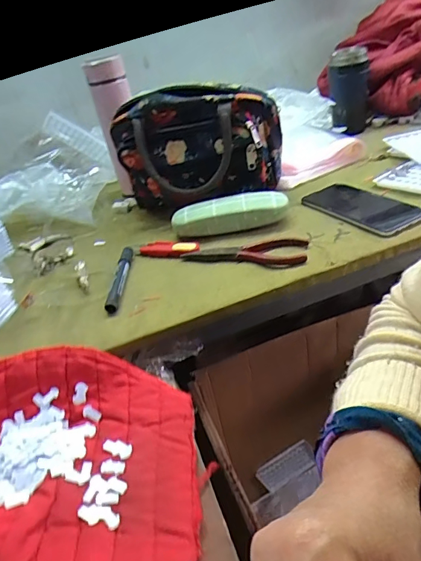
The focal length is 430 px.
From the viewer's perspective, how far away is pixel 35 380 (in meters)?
0.412

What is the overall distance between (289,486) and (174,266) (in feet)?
1.973

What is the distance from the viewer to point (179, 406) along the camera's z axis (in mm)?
395

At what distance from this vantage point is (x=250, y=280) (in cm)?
48.2

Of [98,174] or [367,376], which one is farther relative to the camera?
[98,174]

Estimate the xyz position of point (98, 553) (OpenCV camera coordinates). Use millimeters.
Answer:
(-77, 188, 298)

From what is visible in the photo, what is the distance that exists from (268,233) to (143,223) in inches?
8.80

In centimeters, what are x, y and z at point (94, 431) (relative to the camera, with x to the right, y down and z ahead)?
(-10.4, 13.5, 38.7)

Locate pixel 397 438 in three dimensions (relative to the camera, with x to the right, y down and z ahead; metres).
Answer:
(0.104, 0.088, 0.240)

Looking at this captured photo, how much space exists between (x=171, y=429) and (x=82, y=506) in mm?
89

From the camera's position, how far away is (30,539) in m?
0.308

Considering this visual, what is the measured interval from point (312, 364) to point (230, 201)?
370 mm

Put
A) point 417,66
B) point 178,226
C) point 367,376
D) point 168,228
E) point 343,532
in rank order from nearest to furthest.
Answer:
point 343,532 < point 367,376 < point 178,226 < point 168,228 < point 417,66

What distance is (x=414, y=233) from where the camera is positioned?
1.648ft

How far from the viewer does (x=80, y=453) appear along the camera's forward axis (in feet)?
1.209

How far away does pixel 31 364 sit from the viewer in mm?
413

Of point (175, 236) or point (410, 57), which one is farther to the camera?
point (410, 57)

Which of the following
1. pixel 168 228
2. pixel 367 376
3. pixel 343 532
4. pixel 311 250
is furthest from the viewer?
pixel 168 228

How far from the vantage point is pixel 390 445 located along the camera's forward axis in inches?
9.34

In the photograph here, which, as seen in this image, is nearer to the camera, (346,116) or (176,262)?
(176,262)

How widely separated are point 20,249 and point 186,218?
0.964 ft

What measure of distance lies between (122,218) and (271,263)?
32.8 centimetres

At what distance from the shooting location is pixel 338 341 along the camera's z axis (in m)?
0.796
